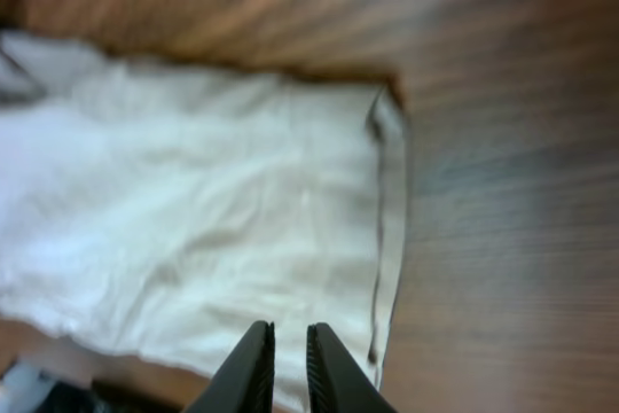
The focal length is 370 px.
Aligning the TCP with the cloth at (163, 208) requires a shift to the left.
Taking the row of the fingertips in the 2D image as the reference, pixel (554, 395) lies below it.
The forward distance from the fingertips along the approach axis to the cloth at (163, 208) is 5 in.
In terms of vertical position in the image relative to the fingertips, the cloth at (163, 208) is further up.
